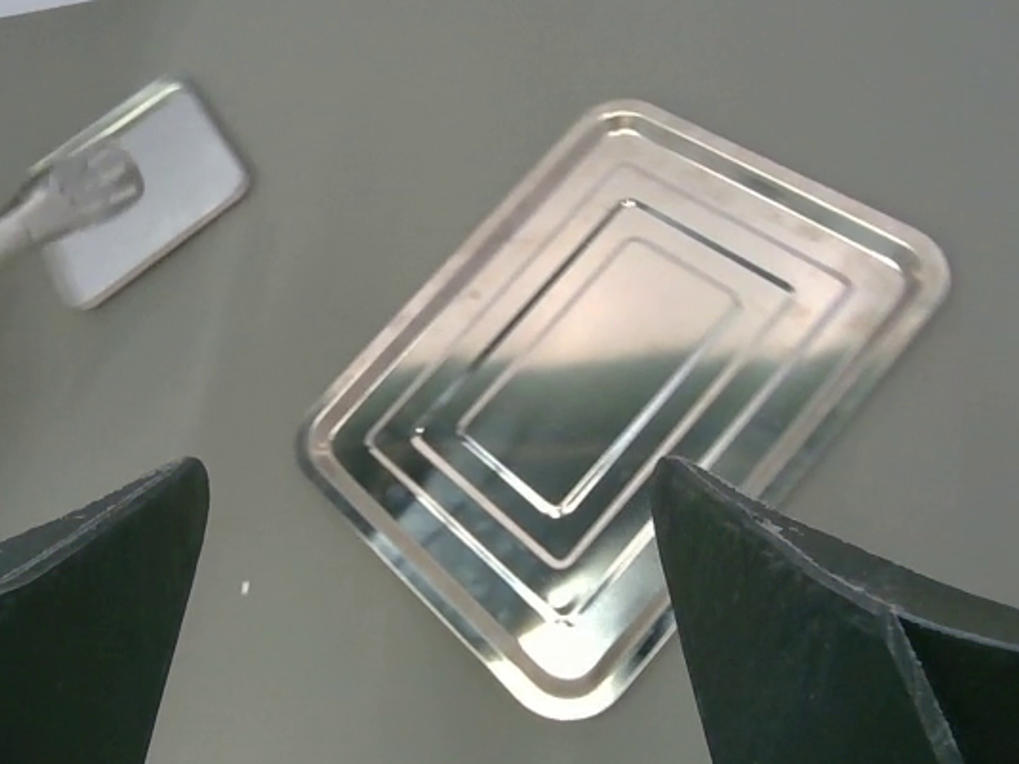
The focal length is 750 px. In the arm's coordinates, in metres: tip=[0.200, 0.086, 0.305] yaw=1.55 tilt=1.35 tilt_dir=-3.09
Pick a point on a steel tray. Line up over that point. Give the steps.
Steel tray: pixel (667, 296)
Where the gripper would land: (592, 645)
Offset right in the picture ≈ 0.065 m
Offset up in the picture ≈ 0.204 m
Picture right, in the arm's axes = (cos(yaw), sin(yaw)) = (cos(1.55), sin(1.55)) = (0.021, 1.000)
Picture up, in the arm's axes = (-sin(yaw), cos(yaw)) = (-1.000, 0.021)
Move = offset right * picture right + offset up * picture up = 0.065 * (0.021, 1.000) + 0.204 * (-1.000, 0.021) = (-0.203, 0.069) m
Goal = tip + move = (0.200, 0.086) + (-0.203, 0.069) = (-0.003, 0.155) m
Length of the move = sqrt((-0.203)^2 + 0.069^2) = 0.214 m
Lined up before the move (within 0.02 m)? 0.214 >= 0.02, so no
